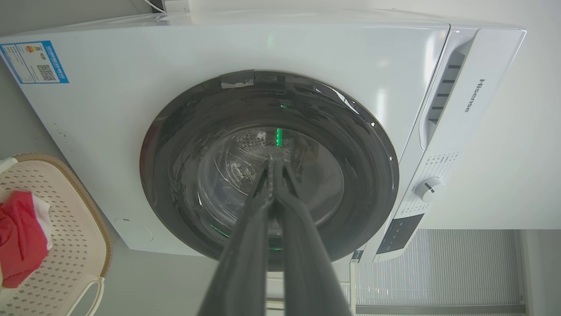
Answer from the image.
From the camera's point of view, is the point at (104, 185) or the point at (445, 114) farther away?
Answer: That's the point at (104, 185).
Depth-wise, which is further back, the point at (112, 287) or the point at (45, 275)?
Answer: The point at (112, 287) is further.
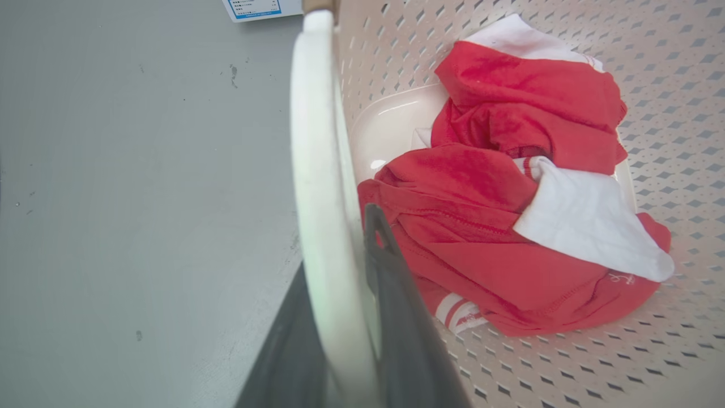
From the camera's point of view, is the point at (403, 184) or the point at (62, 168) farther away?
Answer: That's the point at (62, 168).
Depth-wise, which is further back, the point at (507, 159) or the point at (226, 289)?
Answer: The point at (226, 289) is further.
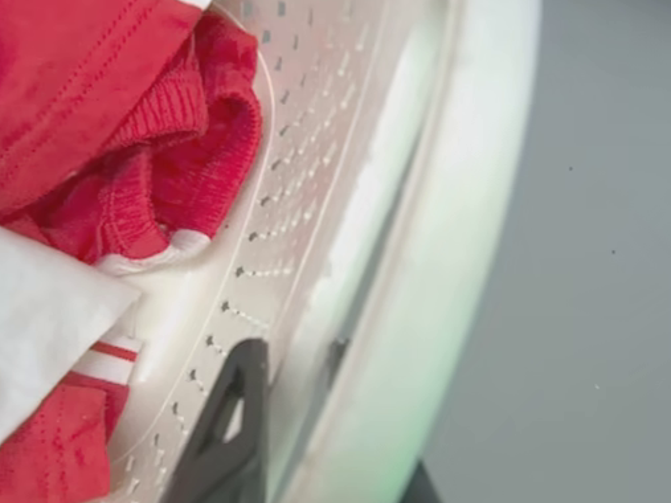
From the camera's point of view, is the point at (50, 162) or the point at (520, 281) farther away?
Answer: That's the point at (520, 281).
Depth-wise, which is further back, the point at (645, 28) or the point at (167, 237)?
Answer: The point at (645, 28) is further.
